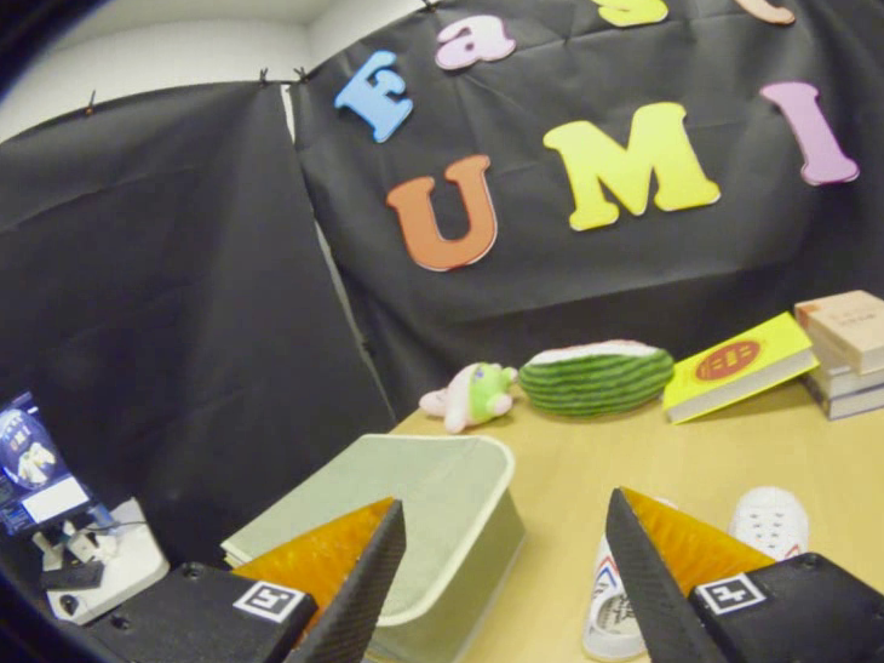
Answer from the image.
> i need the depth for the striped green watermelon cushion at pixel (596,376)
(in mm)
Depth: 657 millimeters.
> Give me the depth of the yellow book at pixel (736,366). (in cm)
It's about 56.5 centimeters away.
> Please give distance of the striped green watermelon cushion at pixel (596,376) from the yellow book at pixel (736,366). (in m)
The distance is about 0.250 meters.
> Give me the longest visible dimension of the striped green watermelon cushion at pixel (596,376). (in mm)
It comes to about 284 millimeters.
